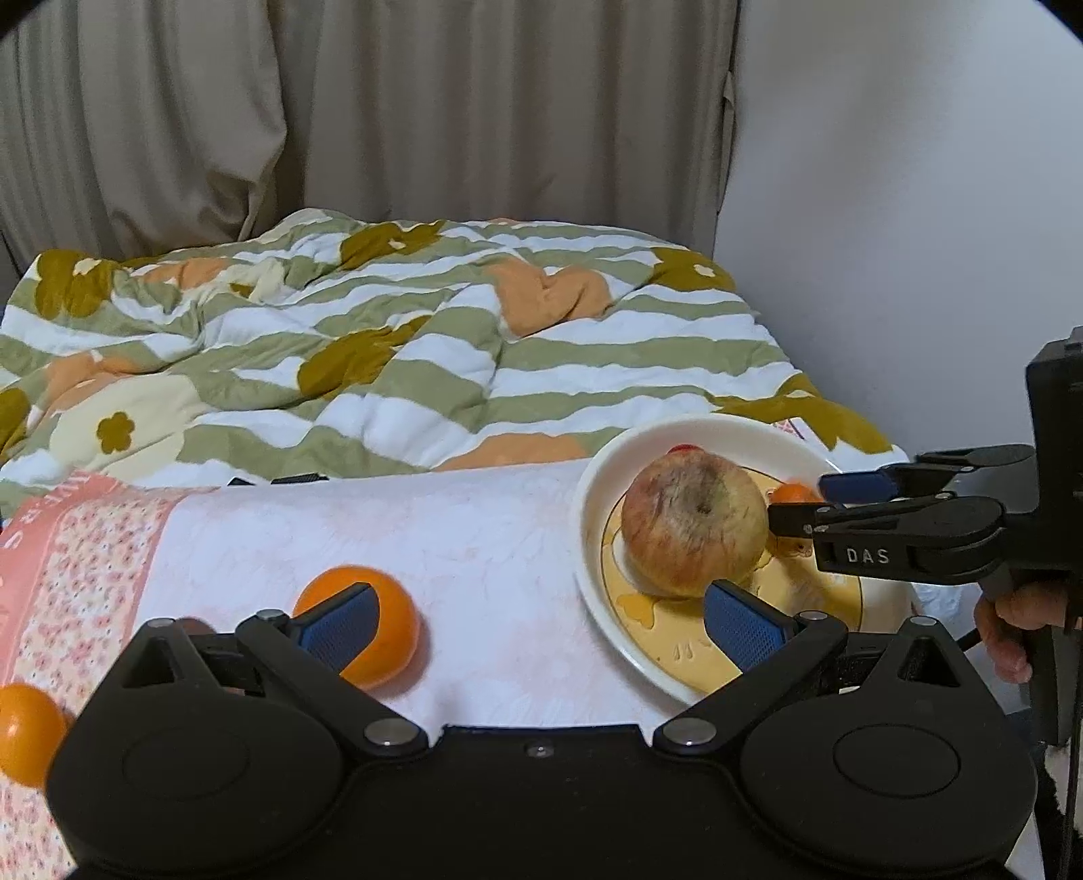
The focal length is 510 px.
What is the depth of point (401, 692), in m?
0.215
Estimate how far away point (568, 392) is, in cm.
69.1
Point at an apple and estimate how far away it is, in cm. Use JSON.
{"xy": [694, 518], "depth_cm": 22.0}
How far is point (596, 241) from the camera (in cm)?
105.9
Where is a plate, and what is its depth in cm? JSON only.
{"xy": [656, 633], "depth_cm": 24.0}
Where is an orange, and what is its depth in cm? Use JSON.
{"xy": [392, 646], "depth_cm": 20.2}
